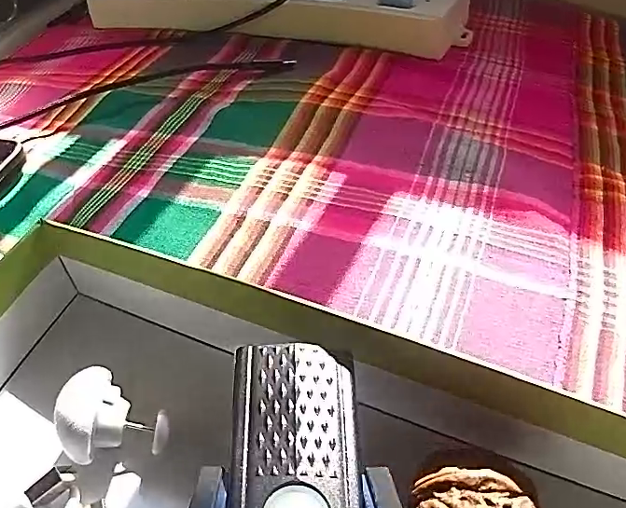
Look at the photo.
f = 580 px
depth to the point at (76, 466): 14.3 cm
est. distance the point at (76, 466) to the point at (107, 470): 1.0 cm
line length the point at (407, 9) to the point at (617, 380): 22.2 cm
the point at (617, 380) camera depth: 15.4 cm
the point at (456, 180) camera distance: 22.0 cm
the point at (107, 470) depth (from camera): 14.2 cm
